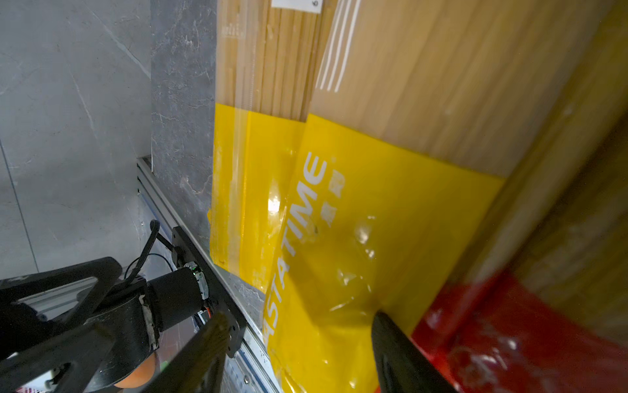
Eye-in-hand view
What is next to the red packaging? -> A yellow and clear pack
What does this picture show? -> A close-up from a gripper's camera of clear and yellow packs of what looks like long dry pasta, with a red pack at the side and black equipment at the lower left.
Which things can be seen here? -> Yellow and clear packs, red packaging, a grey surface, a metal rail, black equipment and the dark gripper fingertips.
How far from the camera would you say point [481, 348] is? -> about 8.2 cm
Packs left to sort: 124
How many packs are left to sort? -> 124 packs
